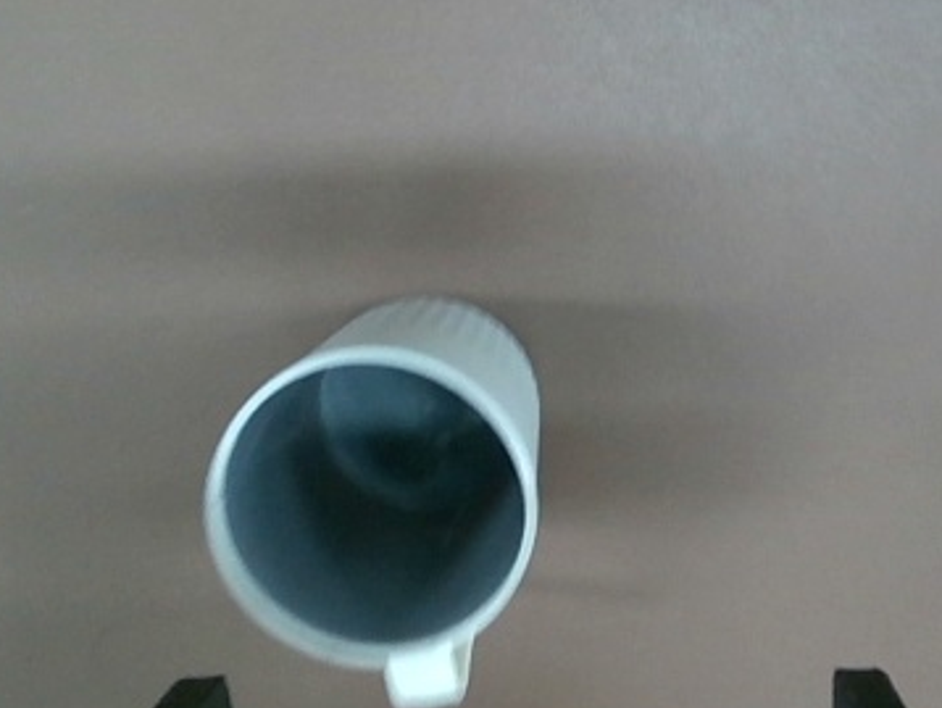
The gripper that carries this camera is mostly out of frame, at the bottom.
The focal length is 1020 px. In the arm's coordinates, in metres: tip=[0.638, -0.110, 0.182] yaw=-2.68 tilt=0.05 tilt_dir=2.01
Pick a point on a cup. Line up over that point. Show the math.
Cup: at (369, 501)
Spot straight below the gripper: (564, 406)
Offset right in the image ≈ -0.066 m
Offset up in the image ≈ -0.030 m
Image right, in the arm's axes = (cos(yaw), sin(yaw)) = (cos(-2.68), sin(-2.68)) = (-0.895, -0.445)
Image up, in the arm's axes = (-sin(yaw), cos(yaw)) = (0.445, -0.895)
Move = offset right × image right + offset up × image up = -0.066 × (-0.895, -0.445) + (-0.030) × (0.445, -0.895) = (0.046, 0.056) m
Goal = tip + move = (0.638, -0.110) + (0.046, 0.056) = (0.684, -0.054) m
Distance to move = √(0.046² + 0.056²) = 0.072 m
Lined up before the move (within 0.02 m)? 0.072 ≥ 0.02, so no
